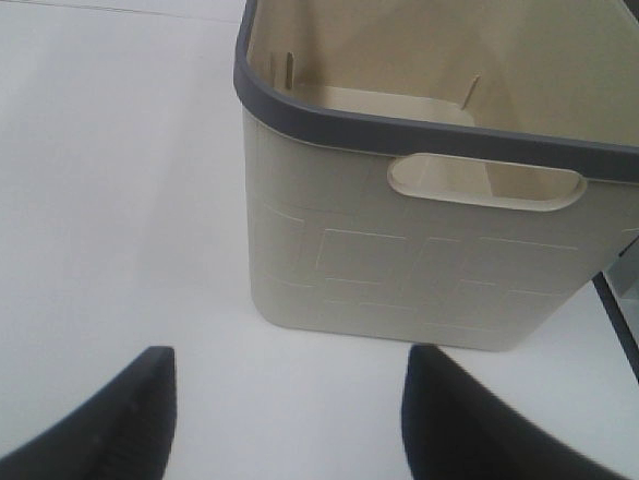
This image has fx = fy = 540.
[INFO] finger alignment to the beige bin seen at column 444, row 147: Right by 7.3 centimeters, up by 2.4 centimeters
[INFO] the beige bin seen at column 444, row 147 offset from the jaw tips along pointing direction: 14.6 centimeters
